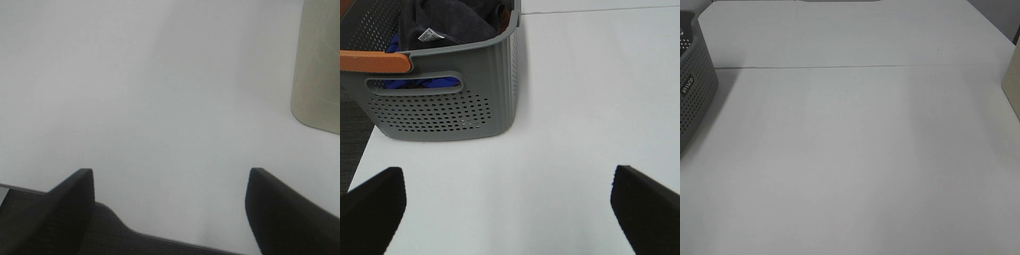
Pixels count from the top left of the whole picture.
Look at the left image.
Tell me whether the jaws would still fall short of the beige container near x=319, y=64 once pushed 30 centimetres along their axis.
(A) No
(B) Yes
(A) No
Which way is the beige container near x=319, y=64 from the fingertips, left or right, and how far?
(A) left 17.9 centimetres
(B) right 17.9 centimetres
(B) right 17.9 centimetres
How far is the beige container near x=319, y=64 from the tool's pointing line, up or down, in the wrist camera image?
up 2.0 centimetres
